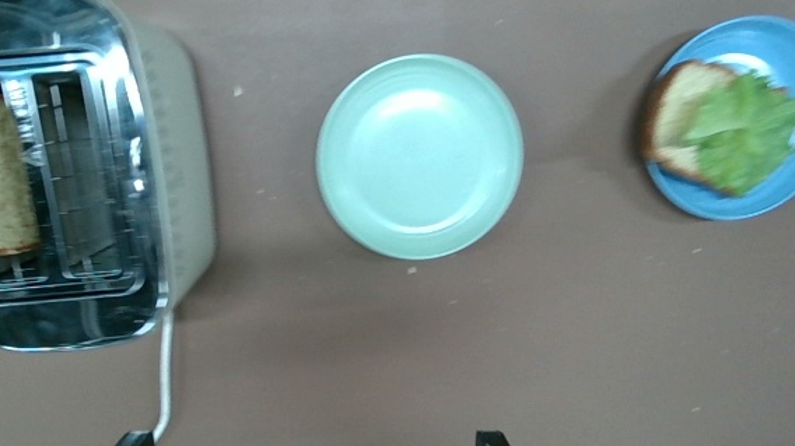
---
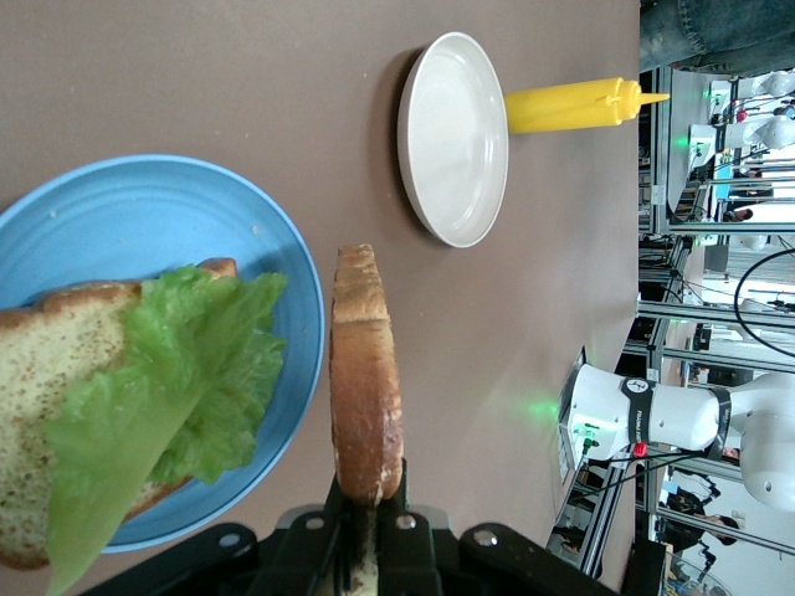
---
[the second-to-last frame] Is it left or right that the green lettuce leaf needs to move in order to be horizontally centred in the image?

left

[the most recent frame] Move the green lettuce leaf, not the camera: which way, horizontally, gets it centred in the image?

right

